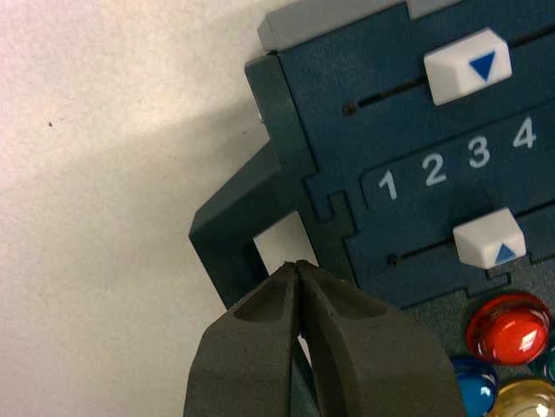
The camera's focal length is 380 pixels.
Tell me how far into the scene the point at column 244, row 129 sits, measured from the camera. approx. 19.9 cm
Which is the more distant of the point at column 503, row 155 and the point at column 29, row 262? the point at column 29, row 262
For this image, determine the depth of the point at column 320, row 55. approx. 10.5 cm
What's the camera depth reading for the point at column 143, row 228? approx. 21.5 cm
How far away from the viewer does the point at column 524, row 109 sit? approx. 11.6 cm
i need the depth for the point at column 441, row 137 approx. 11.7 cm
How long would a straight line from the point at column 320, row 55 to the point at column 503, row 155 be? approx. 6.8 cm
